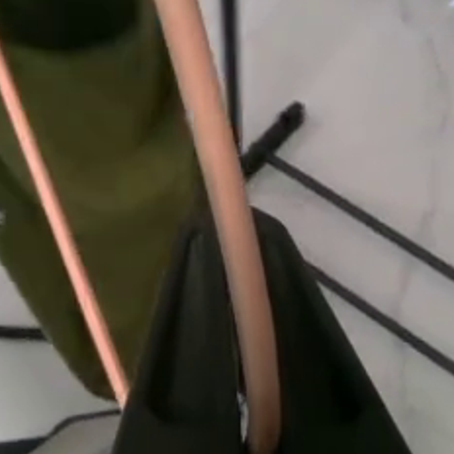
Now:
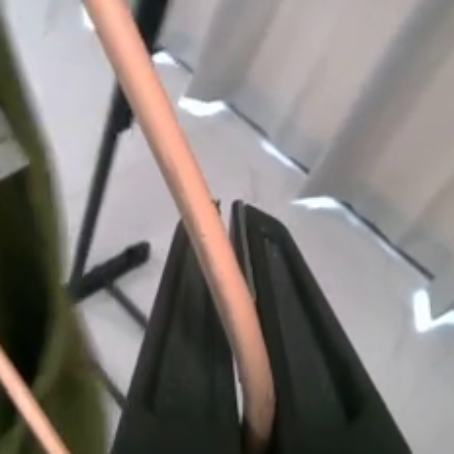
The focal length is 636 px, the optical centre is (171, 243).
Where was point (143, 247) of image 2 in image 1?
[297, 110]
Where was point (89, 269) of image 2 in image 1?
[246, 145]
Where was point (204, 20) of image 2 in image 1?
out of view
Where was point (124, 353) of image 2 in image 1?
[305, 224]
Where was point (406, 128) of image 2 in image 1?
out of view
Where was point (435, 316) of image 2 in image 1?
out of view
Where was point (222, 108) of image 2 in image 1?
out of view
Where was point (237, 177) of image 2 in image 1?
out of view
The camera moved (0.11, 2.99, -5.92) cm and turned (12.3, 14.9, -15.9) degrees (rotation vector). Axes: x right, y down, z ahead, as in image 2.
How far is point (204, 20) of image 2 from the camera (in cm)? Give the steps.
Match in image 1: out of view, so can't triangulate
Depth ~ 163.9 cm
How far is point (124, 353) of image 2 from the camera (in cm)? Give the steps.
Match in image 1: (305, 224)
Lens distortion: small
Corrected for the turn = (305, 224) rotated by (-12.3, -14.9, 15.9) degrees = (121, 375)
Parallax in y = 375 - 353 = 22 px
Pixels from centre = 375 - 243 = 132 px
Depth = (focal length * move down - pixels from centre * move ahead) / parallax = (636 * 2.99 - 132 * (-5.92)) / 22 = (1901.64 - (-781.44)) / 22 = 2683.08 / 22 = 122.0 cm
